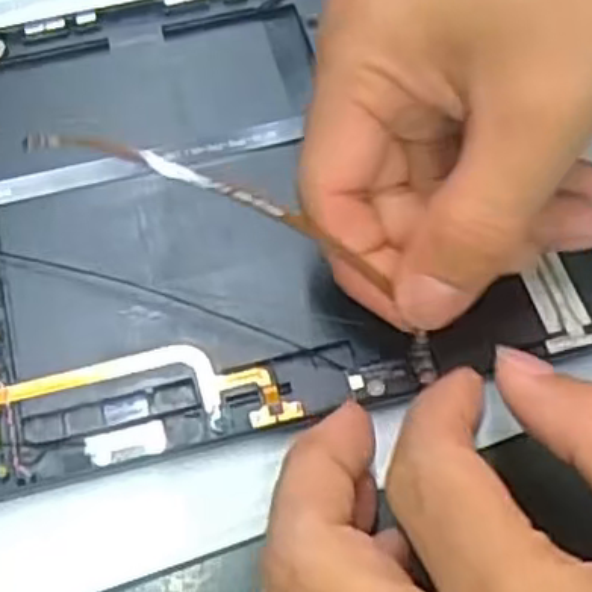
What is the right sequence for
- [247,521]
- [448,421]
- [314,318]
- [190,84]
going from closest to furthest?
[448,421], [247,521], [314,318], [190,84]

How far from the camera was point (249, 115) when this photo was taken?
29.9 centimetres

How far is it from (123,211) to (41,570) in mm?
103

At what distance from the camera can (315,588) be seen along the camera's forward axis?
0.624 ft

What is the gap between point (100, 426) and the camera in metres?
0.25

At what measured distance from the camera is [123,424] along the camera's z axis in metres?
0.25

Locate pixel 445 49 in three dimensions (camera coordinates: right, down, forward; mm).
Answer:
(35, -58, 221)

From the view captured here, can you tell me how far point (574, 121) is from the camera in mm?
216

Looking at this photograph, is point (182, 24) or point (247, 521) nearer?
point (247, 521)

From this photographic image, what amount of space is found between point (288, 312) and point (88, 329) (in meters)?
0.06

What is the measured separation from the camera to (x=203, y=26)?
311 millimetres

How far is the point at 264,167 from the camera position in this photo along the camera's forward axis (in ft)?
0.95

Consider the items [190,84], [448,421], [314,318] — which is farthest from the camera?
[190,84]

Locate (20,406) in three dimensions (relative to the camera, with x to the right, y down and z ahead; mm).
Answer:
(-74, 30, 249)

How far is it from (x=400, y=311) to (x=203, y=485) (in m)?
0.07

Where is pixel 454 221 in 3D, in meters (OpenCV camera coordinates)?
(0.036, -0.017, 0.220)

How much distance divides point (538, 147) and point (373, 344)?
2.96 inches

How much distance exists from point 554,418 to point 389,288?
0.05 metres

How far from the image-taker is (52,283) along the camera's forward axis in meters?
0.27

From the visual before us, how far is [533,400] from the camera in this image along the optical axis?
21.6 cm

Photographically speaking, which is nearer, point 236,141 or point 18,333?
point 18,333

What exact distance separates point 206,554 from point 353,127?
0.11m

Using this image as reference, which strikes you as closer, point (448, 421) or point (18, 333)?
point (448, 421)
